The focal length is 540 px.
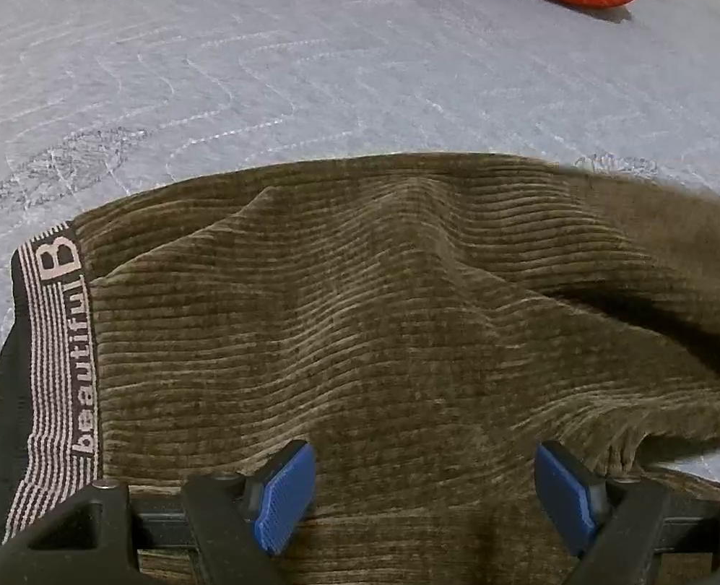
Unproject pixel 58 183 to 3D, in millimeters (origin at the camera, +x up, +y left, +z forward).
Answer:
(87, 238, 368)

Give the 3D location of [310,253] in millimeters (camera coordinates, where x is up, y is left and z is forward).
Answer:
(23, 29, 313)

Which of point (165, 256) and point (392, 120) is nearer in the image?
point (165, 256)

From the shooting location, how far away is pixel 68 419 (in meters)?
0.24

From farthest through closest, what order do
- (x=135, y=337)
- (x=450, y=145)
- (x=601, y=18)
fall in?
(x=601, y=18) > (x=450, y=145) > (x=135, y=337)

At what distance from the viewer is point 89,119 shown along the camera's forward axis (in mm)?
415

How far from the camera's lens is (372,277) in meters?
0.28

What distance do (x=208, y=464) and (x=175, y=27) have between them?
1.592ft

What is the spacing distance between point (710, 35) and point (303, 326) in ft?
3.08

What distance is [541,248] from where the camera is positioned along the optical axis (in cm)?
30.2

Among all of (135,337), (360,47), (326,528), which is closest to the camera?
(326,528)

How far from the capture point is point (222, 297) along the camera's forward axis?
29.2cm

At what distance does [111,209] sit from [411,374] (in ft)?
0.69

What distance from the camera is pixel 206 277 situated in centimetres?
29.6

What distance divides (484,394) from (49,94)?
0.48 meters

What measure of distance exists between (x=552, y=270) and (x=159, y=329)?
222mm

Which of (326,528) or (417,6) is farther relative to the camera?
(417,6)

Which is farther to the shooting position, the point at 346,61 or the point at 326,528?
the point at 346,61

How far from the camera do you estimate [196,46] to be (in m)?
0.50

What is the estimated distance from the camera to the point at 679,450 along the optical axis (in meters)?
0.27

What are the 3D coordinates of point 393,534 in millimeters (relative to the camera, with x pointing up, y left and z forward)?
(-103, -12, 214)

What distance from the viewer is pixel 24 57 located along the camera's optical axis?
0.48m
